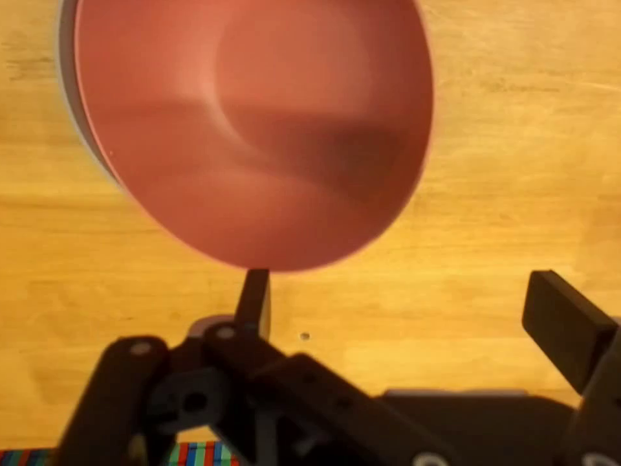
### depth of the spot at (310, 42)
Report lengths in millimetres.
280

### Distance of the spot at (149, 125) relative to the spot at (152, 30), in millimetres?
50

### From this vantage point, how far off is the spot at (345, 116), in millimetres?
294

